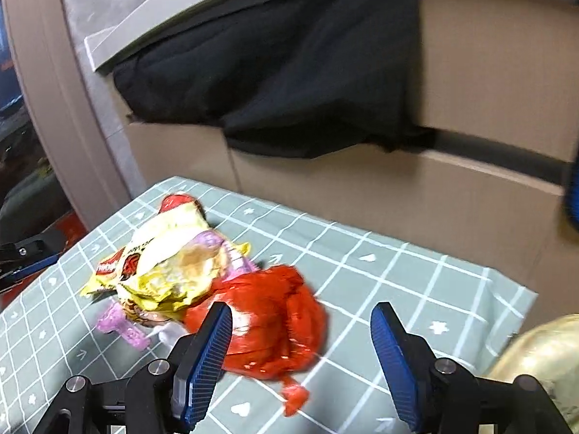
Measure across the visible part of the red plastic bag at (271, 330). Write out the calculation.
True span ≈ 9.8 cm
Edges: (218, 279), (308, 365)
Apparent span = sqrt((308 - 218)^2 + (365 - 279)^2) = 124 px
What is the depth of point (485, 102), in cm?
18.8
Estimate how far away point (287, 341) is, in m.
0.219
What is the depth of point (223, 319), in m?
0.103
